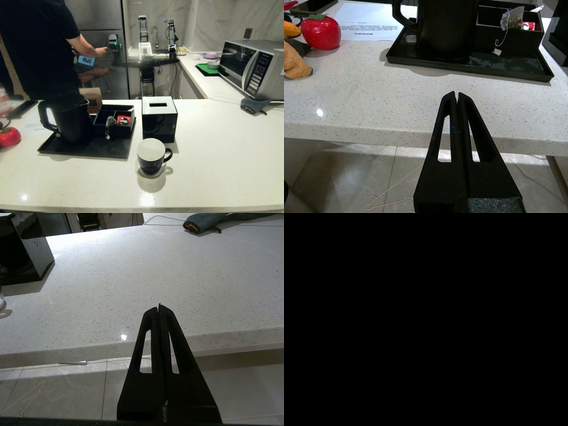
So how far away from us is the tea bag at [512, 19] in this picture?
Roughly 45.0 cm.
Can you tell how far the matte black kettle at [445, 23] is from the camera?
About 40.5 cm from the camera.
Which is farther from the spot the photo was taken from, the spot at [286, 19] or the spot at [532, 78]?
My answer is the spot at [286, 19].
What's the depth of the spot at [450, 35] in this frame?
42.2 cm or so.
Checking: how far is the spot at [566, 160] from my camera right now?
About 109.1 cm.
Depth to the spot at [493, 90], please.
The camera is 38.1 cm from the spot at [493, 90].
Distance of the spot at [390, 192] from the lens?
Around 106.8 cm.
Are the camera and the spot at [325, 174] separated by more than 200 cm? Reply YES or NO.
NO
